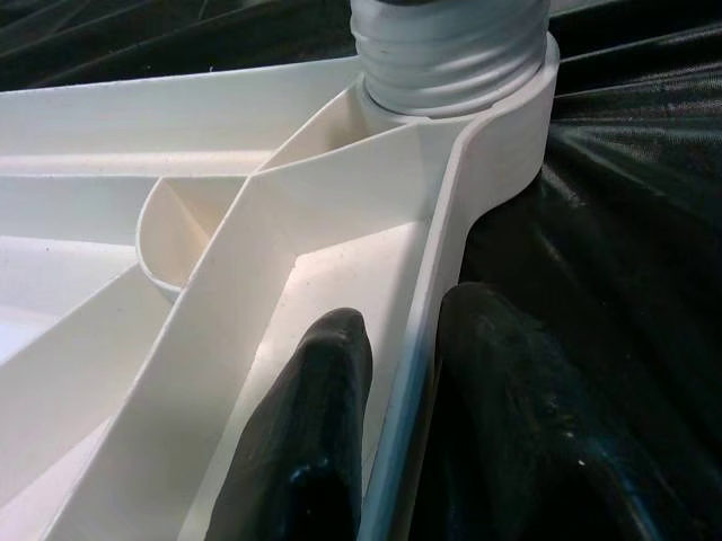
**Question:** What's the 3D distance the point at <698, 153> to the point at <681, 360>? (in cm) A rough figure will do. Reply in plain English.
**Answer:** 7cm or so.

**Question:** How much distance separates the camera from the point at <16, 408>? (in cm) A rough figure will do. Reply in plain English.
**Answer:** 13cm from the camera.

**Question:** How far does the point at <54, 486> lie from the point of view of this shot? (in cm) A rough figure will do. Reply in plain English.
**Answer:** 13cm from the camera.

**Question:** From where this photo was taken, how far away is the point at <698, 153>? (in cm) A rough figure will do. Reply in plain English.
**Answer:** 14cm or so.

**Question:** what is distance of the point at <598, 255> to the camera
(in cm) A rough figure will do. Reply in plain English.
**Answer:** The point at <598, 255> sits about 13cm away.

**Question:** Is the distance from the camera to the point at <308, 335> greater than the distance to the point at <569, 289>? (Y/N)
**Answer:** N.

